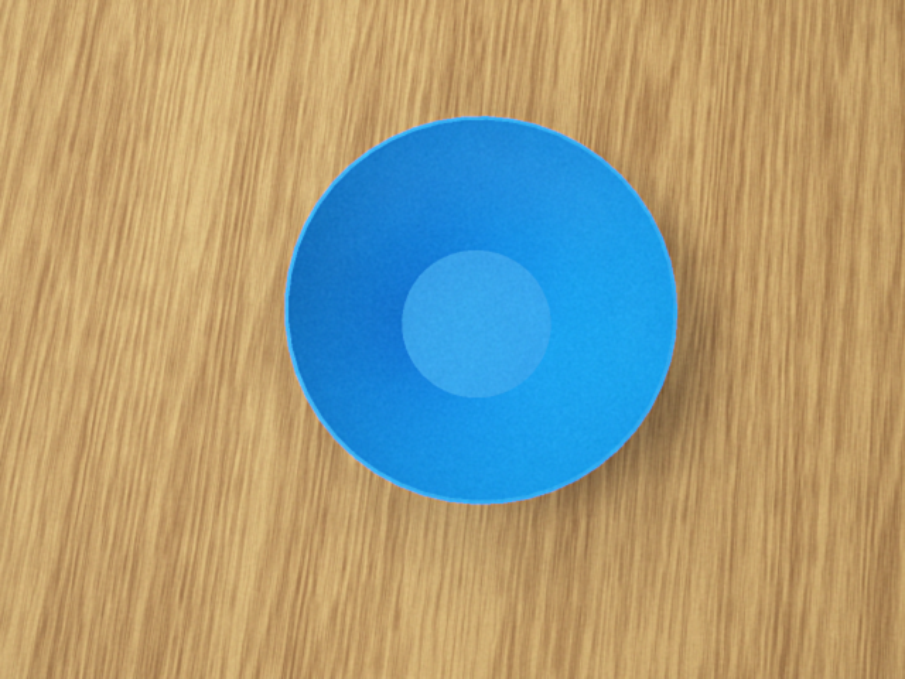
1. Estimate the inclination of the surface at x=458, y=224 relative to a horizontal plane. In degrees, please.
48
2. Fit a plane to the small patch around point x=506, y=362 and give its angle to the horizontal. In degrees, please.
0
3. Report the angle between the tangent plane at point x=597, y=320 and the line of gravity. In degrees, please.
41
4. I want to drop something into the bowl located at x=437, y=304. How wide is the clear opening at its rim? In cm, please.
12.9
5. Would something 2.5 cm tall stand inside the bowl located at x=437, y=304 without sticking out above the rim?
Yep
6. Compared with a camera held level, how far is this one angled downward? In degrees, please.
83
